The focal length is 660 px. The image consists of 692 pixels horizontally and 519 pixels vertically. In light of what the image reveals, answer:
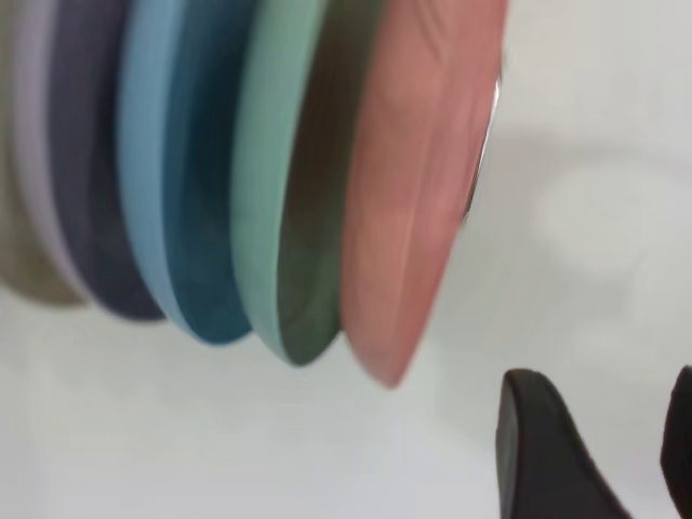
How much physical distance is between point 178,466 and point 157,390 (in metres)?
0.055

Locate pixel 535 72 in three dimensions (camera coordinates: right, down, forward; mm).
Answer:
(98, -105, 360)

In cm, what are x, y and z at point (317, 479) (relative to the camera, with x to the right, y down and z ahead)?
(-2.4, 13.9, 43.5)

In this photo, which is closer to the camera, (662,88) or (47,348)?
(662,88)

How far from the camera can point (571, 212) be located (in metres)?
0.373

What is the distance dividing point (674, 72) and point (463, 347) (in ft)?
0.616

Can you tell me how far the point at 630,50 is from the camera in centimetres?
34.9

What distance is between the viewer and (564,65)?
35.6 cm

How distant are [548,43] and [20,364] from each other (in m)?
0.393

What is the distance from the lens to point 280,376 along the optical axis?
1.395 ft

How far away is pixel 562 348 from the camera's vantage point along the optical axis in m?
0.390

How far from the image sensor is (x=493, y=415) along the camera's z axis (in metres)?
0.405

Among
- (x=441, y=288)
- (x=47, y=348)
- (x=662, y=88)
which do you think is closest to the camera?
(x=662, y=88)

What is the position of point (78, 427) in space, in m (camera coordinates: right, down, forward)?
(-0.188, 0.110, 0.458)

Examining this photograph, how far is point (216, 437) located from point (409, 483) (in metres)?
0.130

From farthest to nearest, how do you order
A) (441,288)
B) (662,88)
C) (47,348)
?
(47,348), (441,288), (662,88)

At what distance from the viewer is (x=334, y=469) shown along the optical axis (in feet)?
1.415

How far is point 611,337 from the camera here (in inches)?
15.11

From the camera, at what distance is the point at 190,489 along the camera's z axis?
452 mm

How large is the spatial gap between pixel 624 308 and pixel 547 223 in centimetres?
6.5

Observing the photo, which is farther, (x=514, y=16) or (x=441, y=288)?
(x=441, y=288)

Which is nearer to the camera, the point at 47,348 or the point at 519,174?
the point at 519,174

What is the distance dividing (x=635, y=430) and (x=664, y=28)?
0.225m
